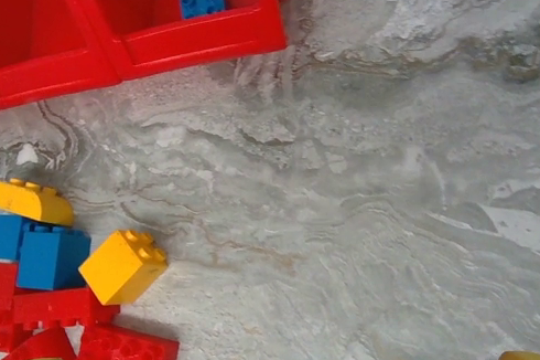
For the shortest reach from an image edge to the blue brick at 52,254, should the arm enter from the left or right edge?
Left

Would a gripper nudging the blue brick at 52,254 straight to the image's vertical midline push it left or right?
Right

